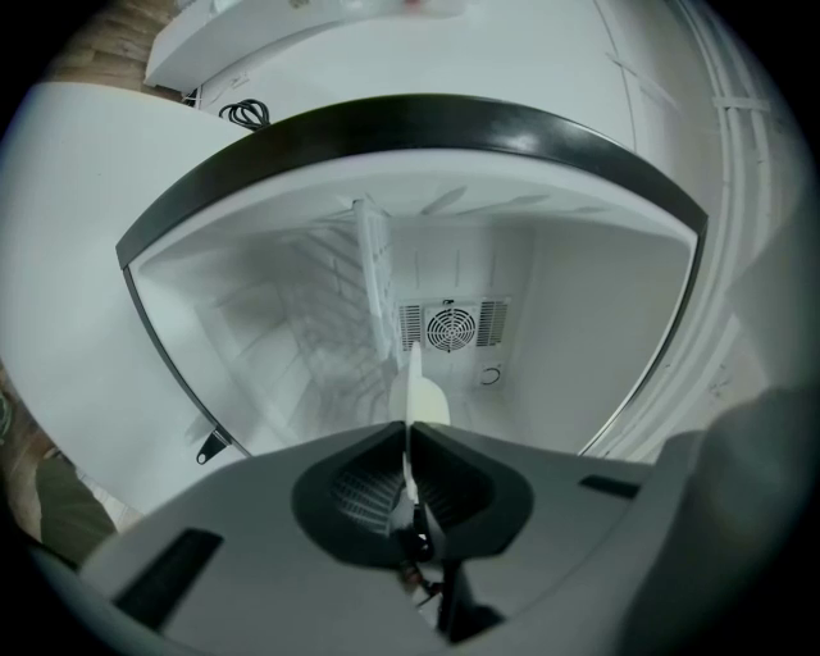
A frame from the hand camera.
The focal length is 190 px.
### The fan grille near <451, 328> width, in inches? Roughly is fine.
3 inches

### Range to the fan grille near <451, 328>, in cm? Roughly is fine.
31 centimeters

